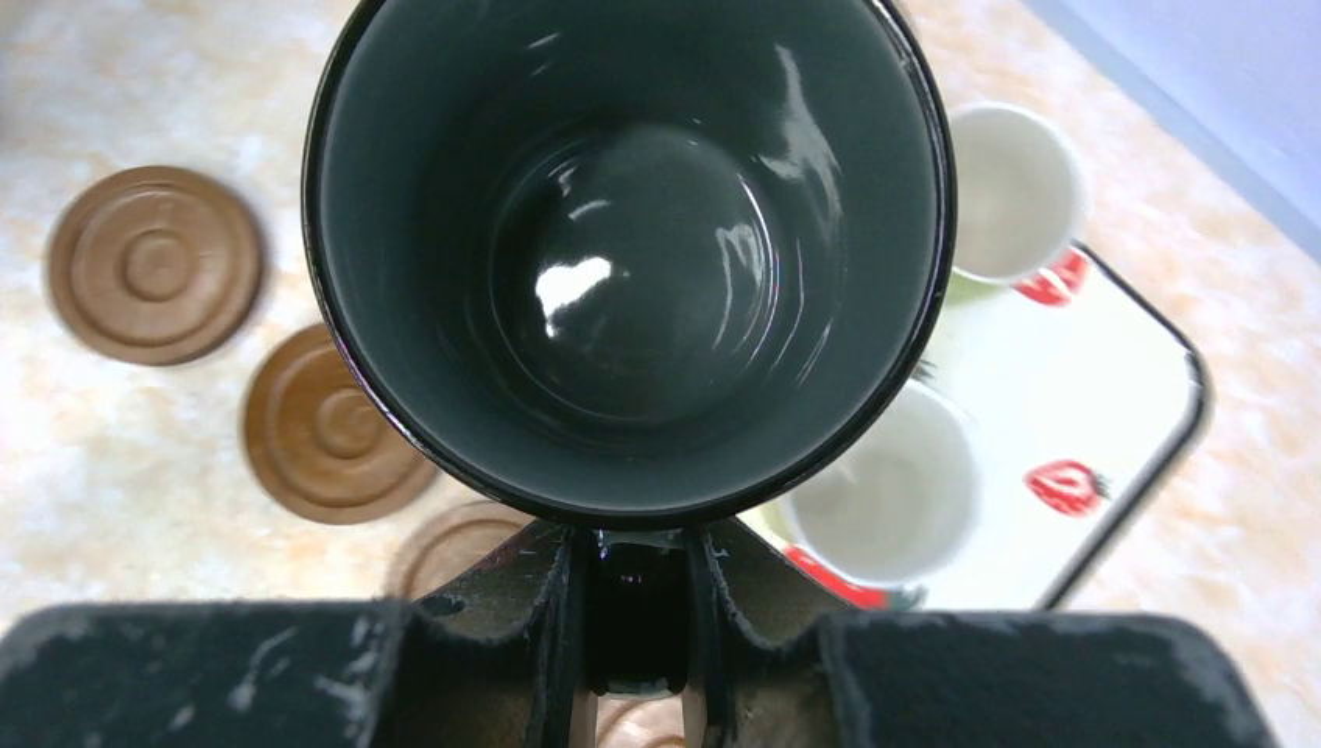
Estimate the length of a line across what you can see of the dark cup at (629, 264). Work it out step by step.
True span ≈ 9.0 cm
Endpoints: (310, 264), (949, 264)
Apparent span = 949 - 310 = 639 px
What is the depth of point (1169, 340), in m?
0.394
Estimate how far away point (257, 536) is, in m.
0.358
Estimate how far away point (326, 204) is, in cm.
9.2
